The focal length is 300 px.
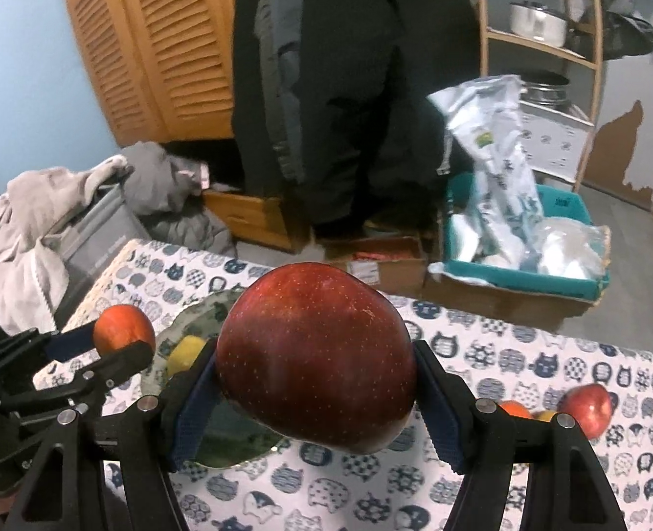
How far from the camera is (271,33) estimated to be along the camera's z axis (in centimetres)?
42.0

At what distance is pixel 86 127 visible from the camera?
79.8 centimetres

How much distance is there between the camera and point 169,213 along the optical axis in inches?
33.69

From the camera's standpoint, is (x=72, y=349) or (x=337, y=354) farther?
(x=72, y=349)

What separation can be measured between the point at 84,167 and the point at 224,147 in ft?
1.937

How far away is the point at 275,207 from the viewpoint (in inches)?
33.99

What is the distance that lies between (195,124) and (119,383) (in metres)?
0.816

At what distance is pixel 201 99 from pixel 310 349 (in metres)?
0.822

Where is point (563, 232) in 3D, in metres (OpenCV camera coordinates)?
(0.433, -0.060, 0.425)

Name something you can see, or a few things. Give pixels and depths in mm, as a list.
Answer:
- lemon (186, 350): 350 mm
- plate (232, 440): 313 mm
- large red apple (315, 362): 76 mm

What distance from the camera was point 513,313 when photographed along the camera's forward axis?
20.04 inches

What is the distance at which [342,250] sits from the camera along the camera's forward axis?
2.877 ft

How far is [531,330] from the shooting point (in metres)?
0.331

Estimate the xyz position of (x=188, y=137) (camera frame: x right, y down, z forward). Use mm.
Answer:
(-417, -389, 790)

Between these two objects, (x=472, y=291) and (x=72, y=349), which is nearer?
(x=72, y=349)

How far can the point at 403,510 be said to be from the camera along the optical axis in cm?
23.3

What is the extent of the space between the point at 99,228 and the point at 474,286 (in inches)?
29.83
